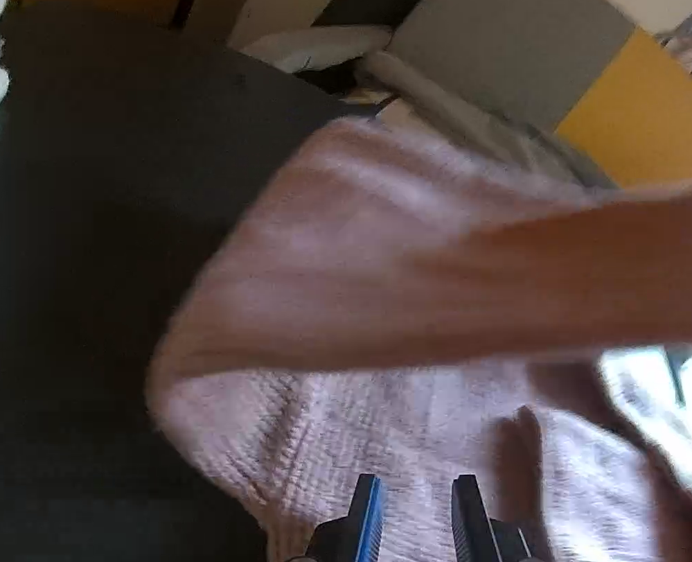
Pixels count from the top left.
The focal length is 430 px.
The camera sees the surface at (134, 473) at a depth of 12.0 cm.
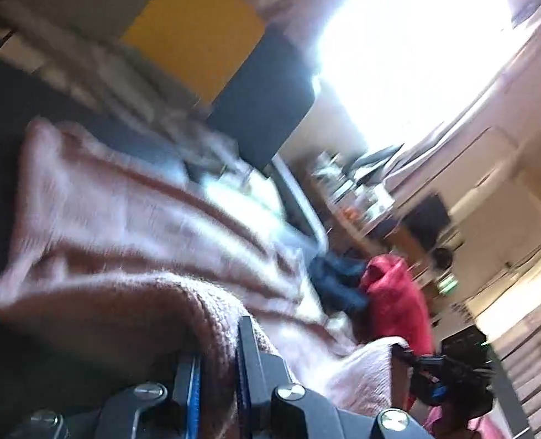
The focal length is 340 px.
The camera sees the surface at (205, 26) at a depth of 93.4 cm.
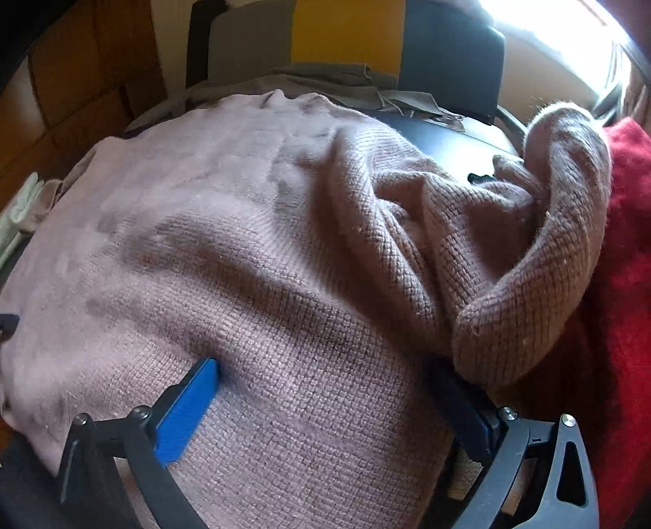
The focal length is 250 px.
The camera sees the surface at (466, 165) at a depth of 24.8 cm.
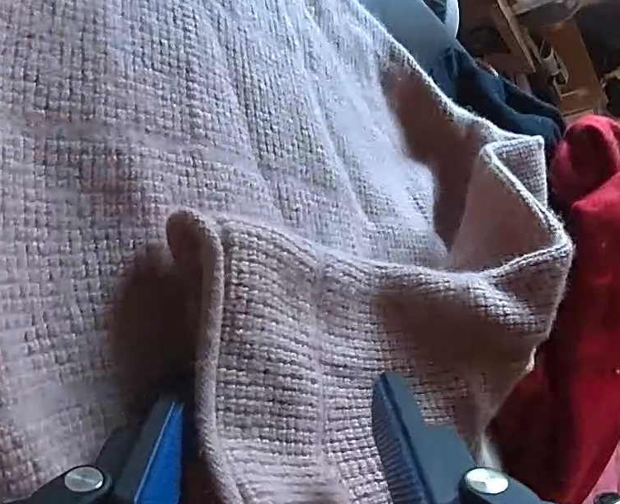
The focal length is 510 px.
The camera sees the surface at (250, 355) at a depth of 12.0 cm.
